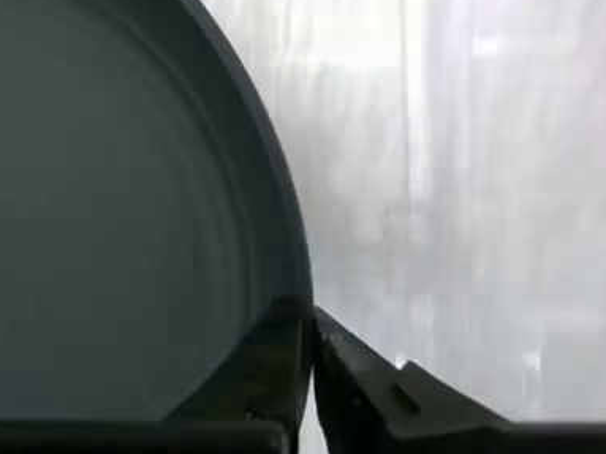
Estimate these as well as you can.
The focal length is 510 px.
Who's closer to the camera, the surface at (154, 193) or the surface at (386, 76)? surface at (154, 193)
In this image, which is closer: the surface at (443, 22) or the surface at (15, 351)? surface at (15, 351)
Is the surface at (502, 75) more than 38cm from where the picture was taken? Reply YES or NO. NO
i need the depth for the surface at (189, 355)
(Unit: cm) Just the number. 13.3
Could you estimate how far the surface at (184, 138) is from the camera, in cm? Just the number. 13.0
